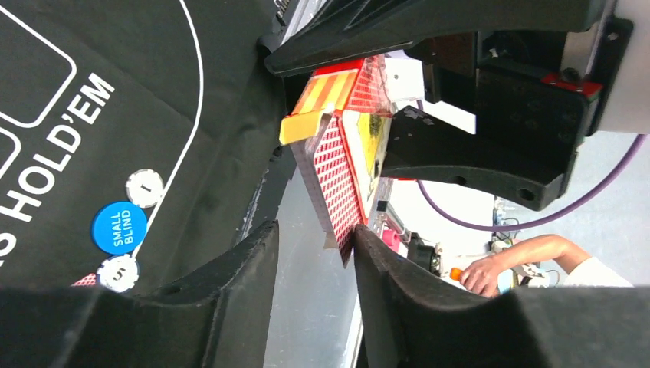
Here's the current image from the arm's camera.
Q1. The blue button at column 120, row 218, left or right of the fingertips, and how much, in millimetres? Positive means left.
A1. 187

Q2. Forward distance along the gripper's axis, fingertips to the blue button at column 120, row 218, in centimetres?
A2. 9.5

